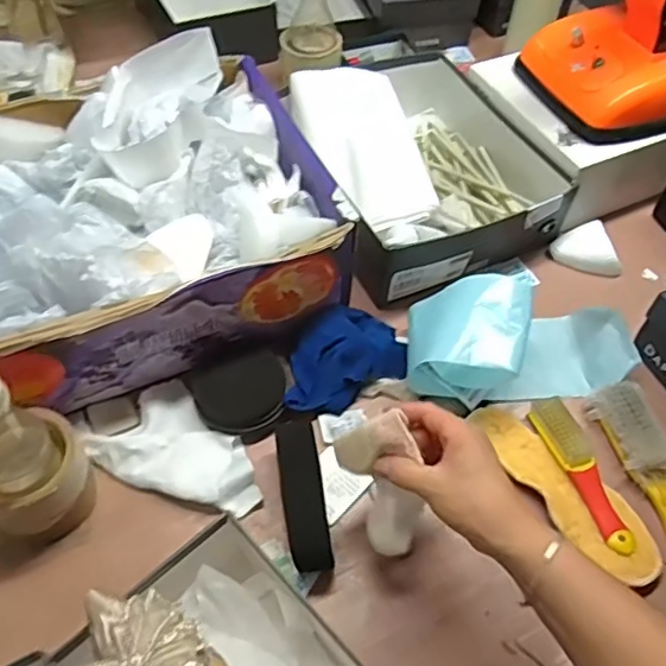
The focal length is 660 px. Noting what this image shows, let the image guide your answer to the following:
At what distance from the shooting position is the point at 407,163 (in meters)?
0.763

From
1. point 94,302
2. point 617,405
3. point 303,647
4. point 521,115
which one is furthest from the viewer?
point 521,115

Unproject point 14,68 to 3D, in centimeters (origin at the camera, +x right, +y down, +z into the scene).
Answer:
(-41.6, -34.7, 87.8)

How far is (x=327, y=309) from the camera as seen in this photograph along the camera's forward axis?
695 mm

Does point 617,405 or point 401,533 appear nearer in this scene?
point 401,533

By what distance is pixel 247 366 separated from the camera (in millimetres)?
677

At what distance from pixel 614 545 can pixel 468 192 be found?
44.5 cm

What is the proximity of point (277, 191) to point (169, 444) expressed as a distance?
0.895 ft

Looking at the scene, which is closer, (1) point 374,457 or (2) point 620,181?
(1) point 374,457

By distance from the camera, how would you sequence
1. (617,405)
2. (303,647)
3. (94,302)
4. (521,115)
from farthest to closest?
(521,115) > (617,405) > (94,302) > (303,647)

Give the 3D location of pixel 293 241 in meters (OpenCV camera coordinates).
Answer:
(-0.037, -0.088, 0.640)

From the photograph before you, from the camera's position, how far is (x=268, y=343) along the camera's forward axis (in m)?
0.686

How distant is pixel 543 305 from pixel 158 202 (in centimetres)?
47.2

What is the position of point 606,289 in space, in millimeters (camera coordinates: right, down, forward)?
(329, -53, 786)

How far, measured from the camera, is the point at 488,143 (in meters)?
0.847

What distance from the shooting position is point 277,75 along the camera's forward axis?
0.954 metres

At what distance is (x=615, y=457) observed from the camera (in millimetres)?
642

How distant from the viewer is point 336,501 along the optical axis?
0.611 m

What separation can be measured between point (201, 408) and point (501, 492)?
30.8cm

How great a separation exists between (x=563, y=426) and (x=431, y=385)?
0.133 m

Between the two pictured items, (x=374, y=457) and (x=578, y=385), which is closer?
(x=374, y=457)

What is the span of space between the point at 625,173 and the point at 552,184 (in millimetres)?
124

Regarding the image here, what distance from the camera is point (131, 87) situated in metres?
0.680
